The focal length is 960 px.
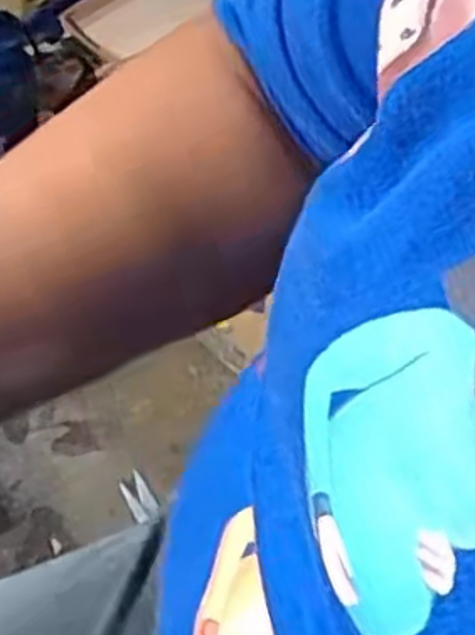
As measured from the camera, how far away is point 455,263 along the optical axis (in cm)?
17.3

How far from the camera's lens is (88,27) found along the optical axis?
1074 millimetres

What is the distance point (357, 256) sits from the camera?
0.19 m

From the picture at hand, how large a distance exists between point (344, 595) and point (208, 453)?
9.4cm

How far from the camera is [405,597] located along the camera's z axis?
17.4 centimetres

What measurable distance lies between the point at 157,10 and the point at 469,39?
3.263 ft

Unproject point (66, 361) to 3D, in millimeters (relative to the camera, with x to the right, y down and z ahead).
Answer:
(-54, 13, 303)

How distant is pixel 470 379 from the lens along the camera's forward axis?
170mm

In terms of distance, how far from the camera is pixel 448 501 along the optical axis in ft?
0.56

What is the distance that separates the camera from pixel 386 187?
0.622ft

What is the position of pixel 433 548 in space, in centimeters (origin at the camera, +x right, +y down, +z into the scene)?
(3.2, 3.8, 17.0)

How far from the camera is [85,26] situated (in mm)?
1065

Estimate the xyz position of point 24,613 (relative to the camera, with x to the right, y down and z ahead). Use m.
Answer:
(-0.077, 0.105, 0.354)

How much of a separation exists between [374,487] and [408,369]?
2.2cm

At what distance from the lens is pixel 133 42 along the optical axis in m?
1.11

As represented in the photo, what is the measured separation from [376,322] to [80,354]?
146 mm
